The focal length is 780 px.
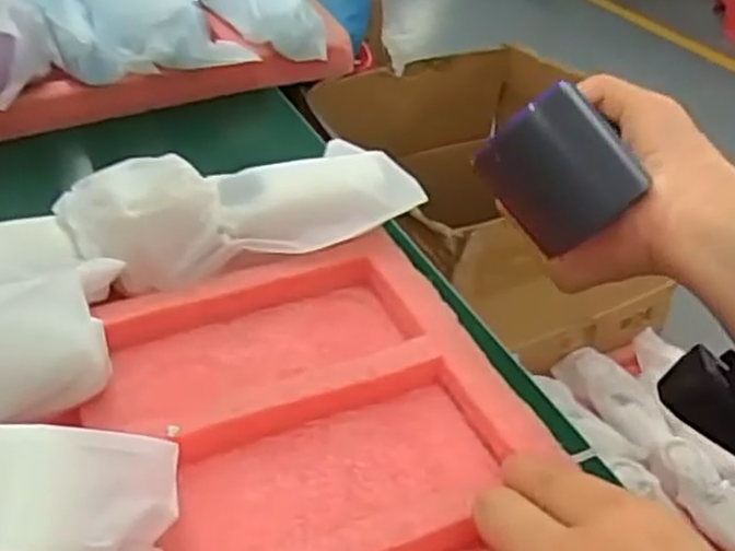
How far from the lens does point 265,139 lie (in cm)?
65.8

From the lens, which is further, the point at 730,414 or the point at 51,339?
the point at 730,414

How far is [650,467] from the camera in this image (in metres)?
0.973

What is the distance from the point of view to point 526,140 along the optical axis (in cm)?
31.3

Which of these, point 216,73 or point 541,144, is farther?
point 216,73

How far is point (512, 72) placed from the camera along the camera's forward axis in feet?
4.593

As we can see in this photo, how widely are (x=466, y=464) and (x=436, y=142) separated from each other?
1179 millimetres

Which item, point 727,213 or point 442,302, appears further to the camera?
point 442,302

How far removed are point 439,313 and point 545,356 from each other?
736 millimetres

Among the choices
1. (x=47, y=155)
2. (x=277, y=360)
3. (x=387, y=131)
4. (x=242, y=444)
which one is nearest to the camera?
(x=242, y=444)

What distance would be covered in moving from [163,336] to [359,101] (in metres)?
0.988

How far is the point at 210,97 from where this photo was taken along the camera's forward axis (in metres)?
0.632

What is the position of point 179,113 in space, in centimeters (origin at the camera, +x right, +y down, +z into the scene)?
(-15.0, -13.0, 62.7)

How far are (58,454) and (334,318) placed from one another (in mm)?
166

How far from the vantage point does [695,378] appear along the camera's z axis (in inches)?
13.95

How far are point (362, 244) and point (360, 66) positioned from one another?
1054mm

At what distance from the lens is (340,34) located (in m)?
0.648

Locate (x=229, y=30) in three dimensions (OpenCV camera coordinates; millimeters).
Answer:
(-116, -206, 656)

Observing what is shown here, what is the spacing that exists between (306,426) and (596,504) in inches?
5.49

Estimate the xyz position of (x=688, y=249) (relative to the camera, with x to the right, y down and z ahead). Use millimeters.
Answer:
(126, -10, 307)

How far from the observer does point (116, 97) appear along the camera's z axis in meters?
0.597

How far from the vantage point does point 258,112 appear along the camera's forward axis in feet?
2.145

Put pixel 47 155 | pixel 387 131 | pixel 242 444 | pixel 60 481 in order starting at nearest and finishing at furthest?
pixel 60 481 < pixel 242 444 < pixel 47 155 < pixel 387 131
